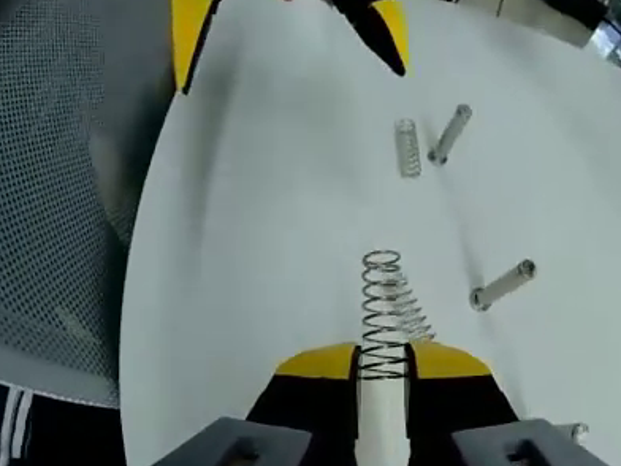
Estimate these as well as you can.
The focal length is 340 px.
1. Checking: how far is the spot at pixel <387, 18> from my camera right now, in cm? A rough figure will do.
roughly 16 cm
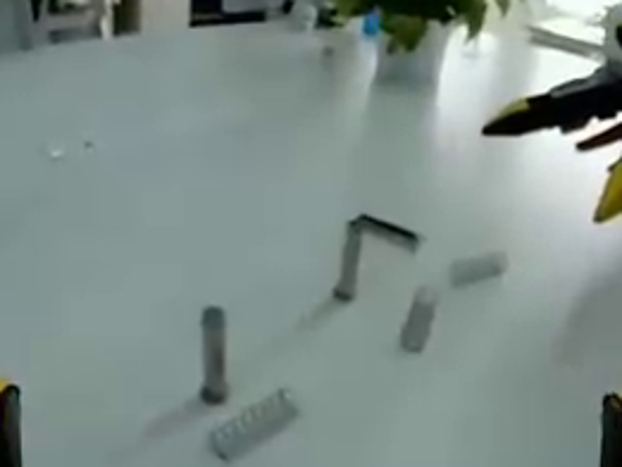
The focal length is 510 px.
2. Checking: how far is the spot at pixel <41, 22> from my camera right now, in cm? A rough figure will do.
roughly 235 cm
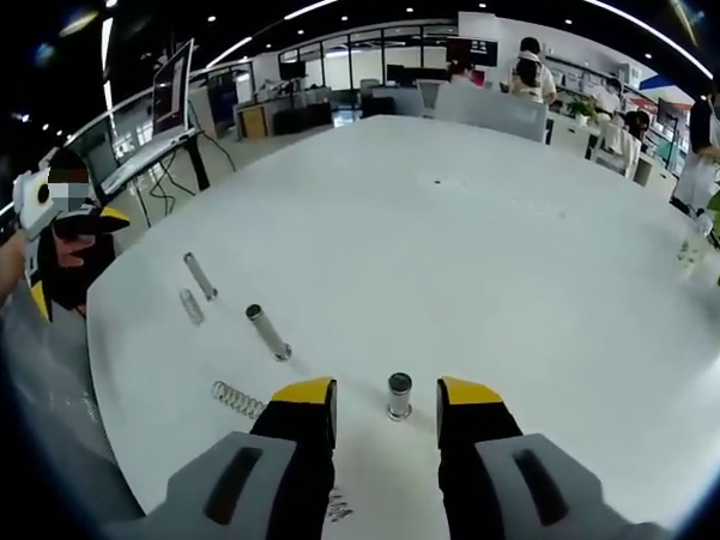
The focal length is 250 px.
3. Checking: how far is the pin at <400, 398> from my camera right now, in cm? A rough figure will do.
roughly 12 cm
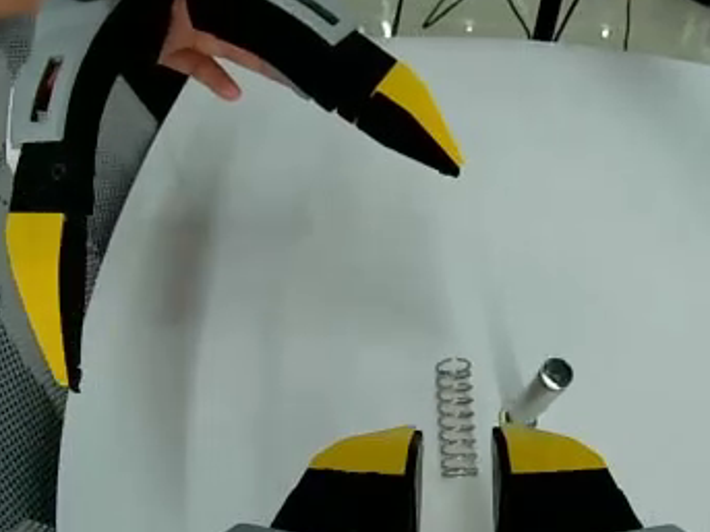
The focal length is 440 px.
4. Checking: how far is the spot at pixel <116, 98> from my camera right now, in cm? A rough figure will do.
roughly 29 cm
